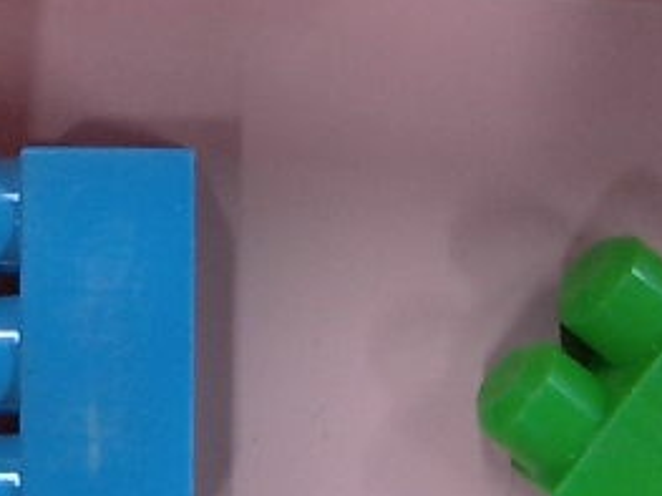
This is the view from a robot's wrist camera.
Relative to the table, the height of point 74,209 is 0.034 metres.
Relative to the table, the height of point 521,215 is 0.000 metres.
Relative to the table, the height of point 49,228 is 0.034 metres.
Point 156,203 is 0.034 metres above the table.
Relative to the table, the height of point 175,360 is 0.035 metres.
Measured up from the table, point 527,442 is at 0.029 metres.
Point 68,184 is 0.034 metres above the table.
